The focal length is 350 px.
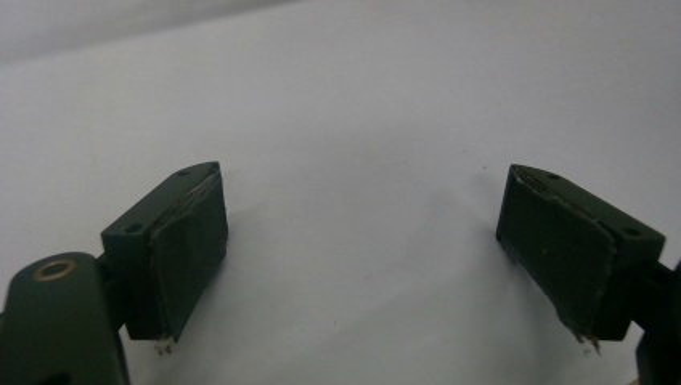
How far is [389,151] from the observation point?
12.6 centimetres

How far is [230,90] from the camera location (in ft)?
0.466

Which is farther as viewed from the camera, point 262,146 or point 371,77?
point 371,77

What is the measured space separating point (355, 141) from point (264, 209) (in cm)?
4.2

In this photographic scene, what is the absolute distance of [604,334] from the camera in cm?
6.6

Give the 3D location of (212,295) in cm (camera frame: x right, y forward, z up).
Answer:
(-3.6, 9.7, -2.9)

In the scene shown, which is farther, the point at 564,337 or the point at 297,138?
the point at 297,138

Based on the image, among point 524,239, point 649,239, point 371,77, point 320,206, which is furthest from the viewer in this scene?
point 371,77

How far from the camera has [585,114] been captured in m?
0.140

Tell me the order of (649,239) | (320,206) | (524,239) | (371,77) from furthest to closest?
(371,77) > (320,206) > (524,239) > (649,239)

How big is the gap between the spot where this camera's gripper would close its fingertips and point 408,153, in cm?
2.9

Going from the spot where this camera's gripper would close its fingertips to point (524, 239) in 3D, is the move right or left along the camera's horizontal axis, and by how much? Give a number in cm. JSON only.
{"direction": "right", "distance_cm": 3.6}

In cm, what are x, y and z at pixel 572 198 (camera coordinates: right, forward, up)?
(4.9, 7.3, -0.1)

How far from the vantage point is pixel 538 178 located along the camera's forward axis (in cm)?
8.1

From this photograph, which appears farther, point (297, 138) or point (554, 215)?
point (297, 138)

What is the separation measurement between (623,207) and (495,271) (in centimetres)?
5.4

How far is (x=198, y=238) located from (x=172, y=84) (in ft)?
0.306

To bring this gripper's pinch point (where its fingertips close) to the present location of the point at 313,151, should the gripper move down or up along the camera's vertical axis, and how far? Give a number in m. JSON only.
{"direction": "up", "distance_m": 0.022}

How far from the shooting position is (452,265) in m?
0.104

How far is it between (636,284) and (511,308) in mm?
38

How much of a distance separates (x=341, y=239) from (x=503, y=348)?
0.053 metres

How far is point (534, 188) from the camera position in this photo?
0.079m

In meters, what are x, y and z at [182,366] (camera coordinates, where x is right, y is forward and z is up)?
(-0.040, 0.088, -0.044)

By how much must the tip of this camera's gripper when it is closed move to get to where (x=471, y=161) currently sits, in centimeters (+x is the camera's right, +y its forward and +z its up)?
(3.7, 1.1, 1.9)

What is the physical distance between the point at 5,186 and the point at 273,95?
0.314 feet

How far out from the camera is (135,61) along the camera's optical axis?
0.151 metres

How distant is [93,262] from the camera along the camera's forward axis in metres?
0.062
